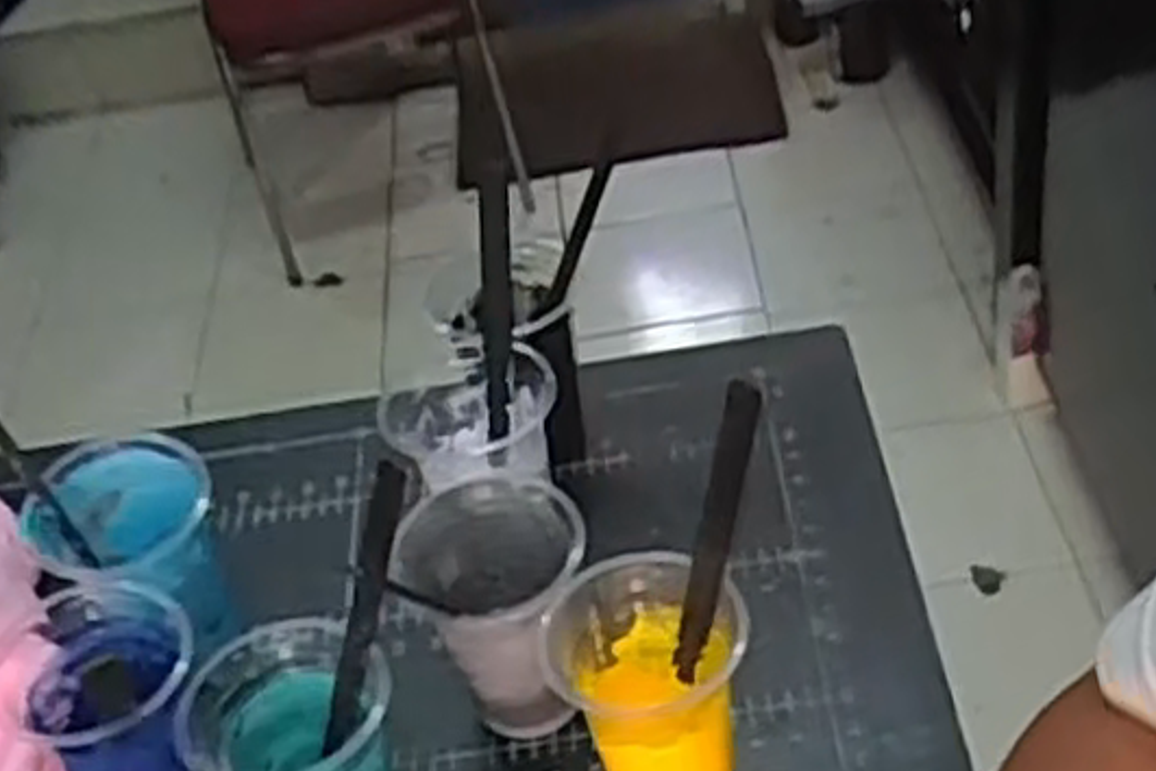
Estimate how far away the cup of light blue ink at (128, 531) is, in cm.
77.5
